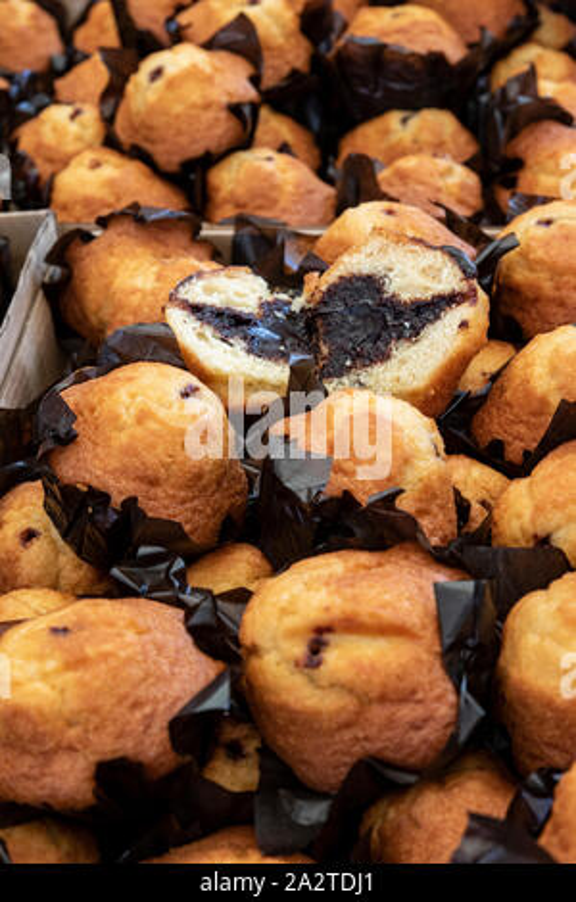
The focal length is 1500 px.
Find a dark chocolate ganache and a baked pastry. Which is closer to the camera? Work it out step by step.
Dark chocolate ganache: pixel (371, 321), depth ≈ 60.5 cm
Baked pastry: pixel (350, 663), depth ≈ 45.5 cm
Comparison: 45.5 < 60.5
Closer to the camera: baked pastry
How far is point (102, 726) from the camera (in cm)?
45.8
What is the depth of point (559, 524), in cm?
50.7
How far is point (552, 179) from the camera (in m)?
0.71
